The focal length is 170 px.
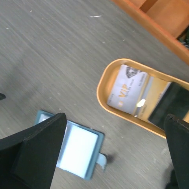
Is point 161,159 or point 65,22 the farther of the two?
point 65,22

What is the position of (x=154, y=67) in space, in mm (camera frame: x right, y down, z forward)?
(118, -53, 325)

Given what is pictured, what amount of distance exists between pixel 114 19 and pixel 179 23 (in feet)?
0.431

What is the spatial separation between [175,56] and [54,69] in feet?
0.848

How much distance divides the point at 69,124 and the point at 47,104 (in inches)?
2.83

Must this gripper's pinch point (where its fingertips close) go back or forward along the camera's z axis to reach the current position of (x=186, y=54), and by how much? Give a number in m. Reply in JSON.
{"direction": "forward", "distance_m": 0.117}

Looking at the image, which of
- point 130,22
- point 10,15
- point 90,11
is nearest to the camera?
point 130,22

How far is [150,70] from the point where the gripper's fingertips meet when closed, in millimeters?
179

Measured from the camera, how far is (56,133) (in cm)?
13.1

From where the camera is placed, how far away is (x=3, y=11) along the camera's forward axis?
445mm

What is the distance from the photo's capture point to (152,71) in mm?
296

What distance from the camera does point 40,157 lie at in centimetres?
10.5

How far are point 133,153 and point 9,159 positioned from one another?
0.293m

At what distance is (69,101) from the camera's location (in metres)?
0.380

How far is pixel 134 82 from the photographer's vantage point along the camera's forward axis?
0.322 meters

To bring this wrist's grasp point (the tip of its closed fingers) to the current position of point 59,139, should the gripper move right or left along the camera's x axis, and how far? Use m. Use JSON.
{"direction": "left", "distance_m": 0.044}

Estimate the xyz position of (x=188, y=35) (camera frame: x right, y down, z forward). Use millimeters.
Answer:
(154, -98, 262)

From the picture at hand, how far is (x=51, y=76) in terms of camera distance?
39.7 centimetres

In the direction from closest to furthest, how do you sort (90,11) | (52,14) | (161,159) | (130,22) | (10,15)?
(161,159), (130,22), (90,11), (52,14), (10,15)

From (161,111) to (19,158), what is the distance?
0.264m

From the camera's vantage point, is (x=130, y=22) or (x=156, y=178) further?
(x=130, y=22)

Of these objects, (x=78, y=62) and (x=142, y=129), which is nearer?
(x=142, y=129)

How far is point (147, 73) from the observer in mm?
314

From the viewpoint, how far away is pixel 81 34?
37.7 centimetres

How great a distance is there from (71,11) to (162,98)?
273mm

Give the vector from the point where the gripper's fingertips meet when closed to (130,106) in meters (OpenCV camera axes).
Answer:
(0.054, 0.004, 0.175)

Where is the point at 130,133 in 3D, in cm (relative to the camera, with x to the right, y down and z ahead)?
(7.3, 7.8, 33.5)
